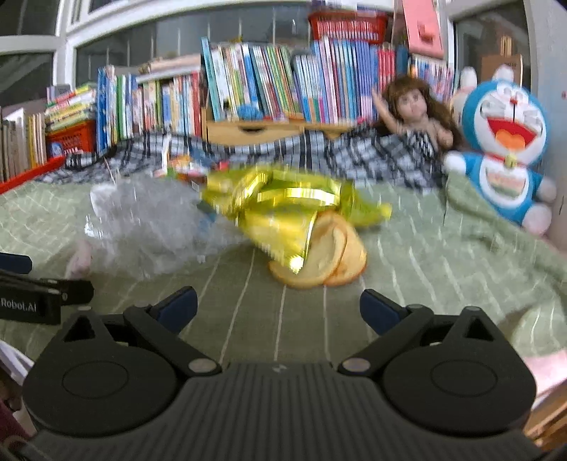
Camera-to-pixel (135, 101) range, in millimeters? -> It's about 611 mm away.
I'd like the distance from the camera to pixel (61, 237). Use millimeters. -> That's 246 mm.
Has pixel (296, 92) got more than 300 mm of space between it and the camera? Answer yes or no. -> Yes.
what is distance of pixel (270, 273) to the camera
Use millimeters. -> Close to 212 mm.
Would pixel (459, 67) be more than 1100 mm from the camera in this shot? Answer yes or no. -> No.
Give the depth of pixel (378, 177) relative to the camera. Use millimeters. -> About 428 mm from the camera.
